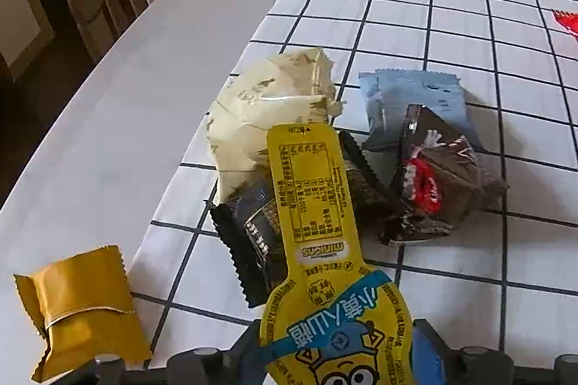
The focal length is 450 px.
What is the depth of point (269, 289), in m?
0.162
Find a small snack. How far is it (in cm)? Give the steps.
Location: (336, 327)
Edge pixels: (271, 294), (393, 284)
Span in pixels = sqrt((393 - 271)^2 + (294 - 284)^2) = 122 px
Physical span ≈ 3.8 cm
Distance from the camera = focal length * physical span / span in pixels = 450 * 3.8 / 122 = 14.0 cm
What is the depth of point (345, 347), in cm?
13.3
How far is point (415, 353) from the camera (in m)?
0.122
